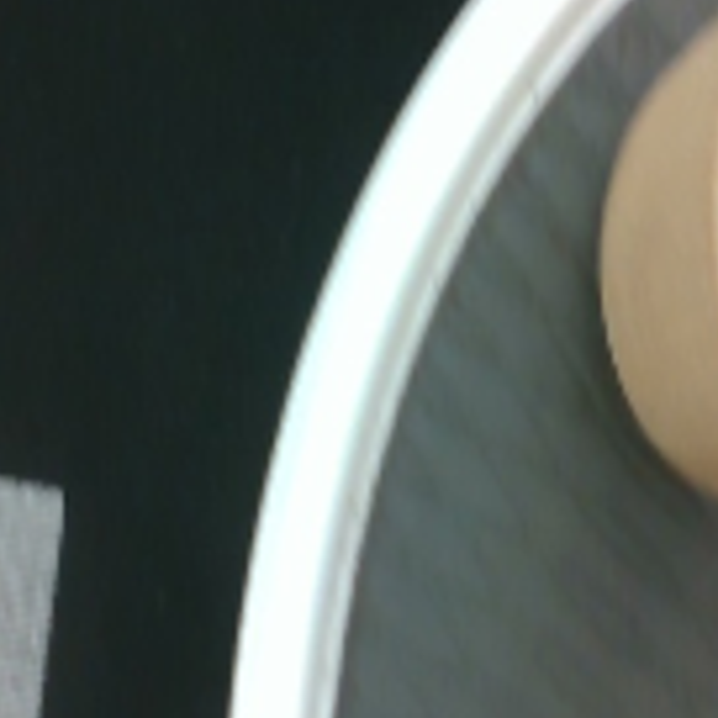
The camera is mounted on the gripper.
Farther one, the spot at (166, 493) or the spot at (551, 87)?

spot at (166, 493)

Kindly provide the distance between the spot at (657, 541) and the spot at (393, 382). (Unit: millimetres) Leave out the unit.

54

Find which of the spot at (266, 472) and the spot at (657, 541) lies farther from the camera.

spot at (266, 472)

